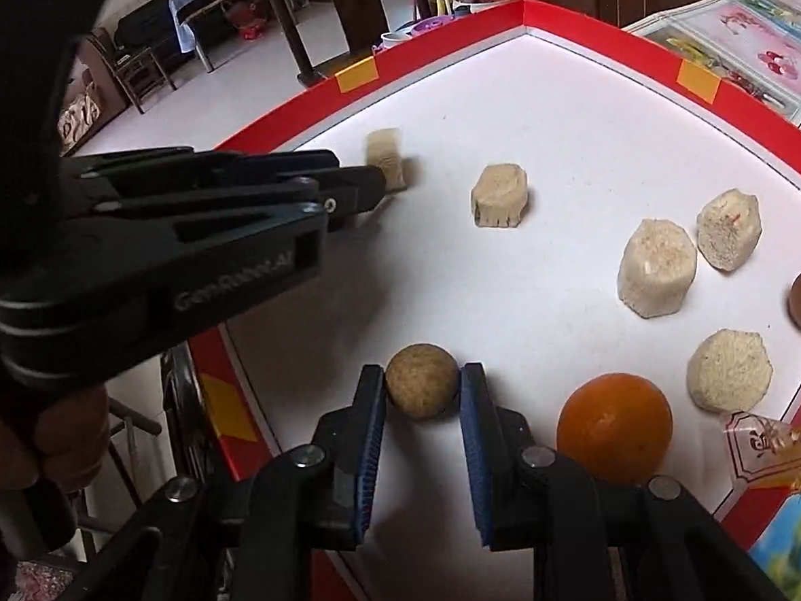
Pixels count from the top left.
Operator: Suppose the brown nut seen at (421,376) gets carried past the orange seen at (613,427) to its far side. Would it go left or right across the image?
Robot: Right
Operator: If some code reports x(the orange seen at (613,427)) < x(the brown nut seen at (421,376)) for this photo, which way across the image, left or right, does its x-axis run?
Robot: Left
